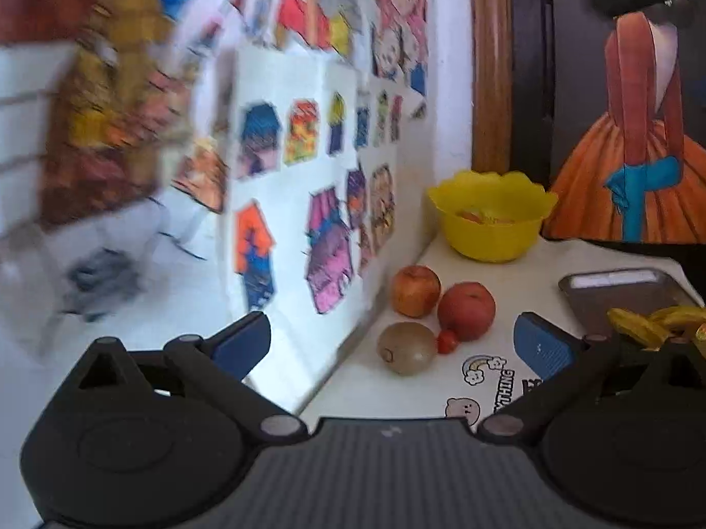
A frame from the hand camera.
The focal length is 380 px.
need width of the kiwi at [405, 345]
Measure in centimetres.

5.6 centimetres

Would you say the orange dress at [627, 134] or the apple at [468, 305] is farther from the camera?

The orange dress

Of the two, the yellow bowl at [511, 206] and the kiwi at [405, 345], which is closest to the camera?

The kiwi

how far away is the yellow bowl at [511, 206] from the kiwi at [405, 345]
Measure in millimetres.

434 millimetres

